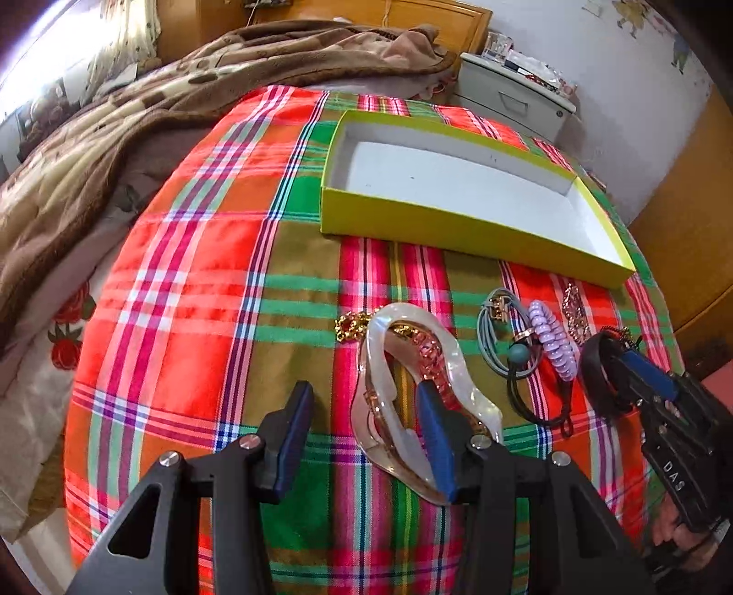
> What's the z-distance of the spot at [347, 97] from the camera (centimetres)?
30.5 cm
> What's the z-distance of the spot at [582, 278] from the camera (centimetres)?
18.4 cm
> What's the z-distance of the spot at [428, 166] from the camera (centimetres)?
22.8 cm
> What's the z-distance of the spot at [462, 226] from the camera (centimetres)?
15.6 cm
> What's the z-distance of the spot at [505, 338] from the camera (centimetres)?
15.4 cm
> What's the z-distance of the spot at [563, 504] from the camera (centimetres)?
4.6 cm
